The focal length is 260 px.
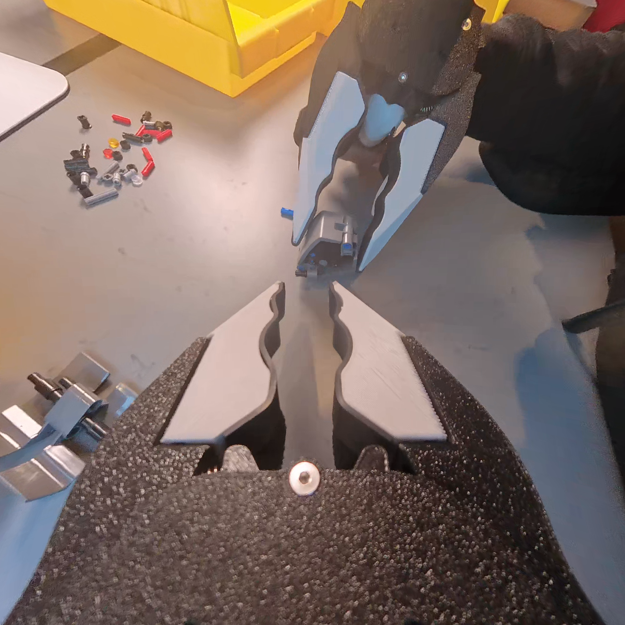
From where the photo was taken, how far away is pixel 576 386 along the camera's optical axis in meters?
0.196

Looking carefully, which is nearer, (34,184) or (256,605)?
(256,605)

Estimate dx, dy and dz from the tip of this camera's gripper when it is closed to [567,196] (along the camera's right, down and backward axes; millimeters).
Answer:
(260, -104, -115)

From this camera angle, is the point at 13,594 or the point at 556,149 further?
the point at 556,149

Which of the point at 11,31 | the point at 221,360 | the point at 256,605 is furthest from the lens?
the point at 11,31

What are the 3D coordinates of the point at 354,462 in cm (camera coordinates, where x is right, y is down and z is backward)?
(2.5, 8.8, -15.5)

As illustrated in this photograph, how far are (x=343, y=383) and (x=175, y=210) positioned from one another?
0.697ft

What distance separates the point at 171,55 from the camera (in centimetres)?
28.1

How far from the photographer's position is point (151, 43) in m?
0.281

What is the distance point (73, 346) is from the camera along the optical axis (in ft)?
0.531

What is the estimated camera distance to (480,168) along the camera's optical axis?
29.7cm

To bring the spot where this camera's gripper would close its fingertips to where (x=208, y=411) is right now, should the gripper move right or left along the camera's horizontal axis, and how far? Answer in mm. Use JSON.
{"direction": "left", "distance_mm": 27}

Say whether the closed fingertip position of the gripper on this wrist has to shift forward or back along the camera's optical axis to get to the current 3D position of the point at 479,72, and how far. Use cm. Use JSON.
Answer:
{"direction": "forward", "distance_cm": 7.0}

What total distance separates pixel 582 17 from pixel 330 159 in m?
0.595

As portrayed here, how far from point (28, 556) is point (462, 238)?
351mm

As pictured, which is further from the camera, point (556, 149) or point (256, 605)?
point (556, 149)

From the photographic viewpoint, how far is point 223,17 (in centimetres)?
22.3

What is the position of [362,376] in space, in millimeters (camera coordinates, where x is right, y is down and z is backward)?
(15, 20, -80)

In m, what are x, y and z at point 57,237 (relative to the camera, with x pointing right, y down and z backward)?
(-0.186, -0.055, -0.191)

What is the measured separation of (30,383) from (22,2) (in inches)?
18.67

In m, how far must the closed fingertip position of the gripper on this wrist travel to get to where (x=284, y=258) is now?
0.068

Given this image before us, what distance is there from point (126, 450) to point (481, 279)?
0.261m

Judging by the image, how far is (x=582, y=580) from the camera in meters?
0.146

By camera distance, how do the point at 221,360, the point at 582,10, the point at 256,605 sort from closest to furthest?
the point at 256,605 → the point at 221,360 → the point at 582,10

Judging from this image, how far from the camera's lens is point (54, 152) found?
0.733 ft

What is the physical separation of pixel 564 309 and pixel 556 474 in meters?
0.136

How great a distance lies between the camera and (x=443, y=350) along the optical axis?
0.640 ft
